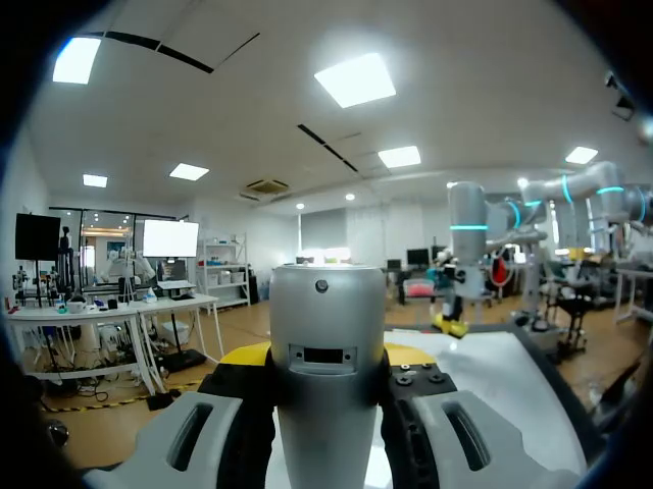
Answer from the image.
hey which is further back, the point at <231, 245> or the probe at <327, 358>
1) the probe at <327, 358>
2) the point at <231, 245>
Answer: 2
Let me check the distance from the point at <192, 185> to the probe at <327, 358>.
1) 2.41m
2) 4.65m
Answer: 2
The point at <505, 268> is how far from the camera?
1) 3.20m
2) 14.28m
3) 8.67m
4) 5.27m
Answer: 1
At what distance from the camera does the point at <487, 138> appear?
1) 0.64m
2) 2.17m
3) 1.18m
4) 3.99m
Answer: 2
i need the depth for the point at <184, 330>
1) 7.16m
2) 3.20m
3) 2.14m
4) 4.78m
Answer: 3
Let me know the depth of the point at <393, 89>.
1) 3.94m
2) 2.48m
3) 1.56m
Answer: 3
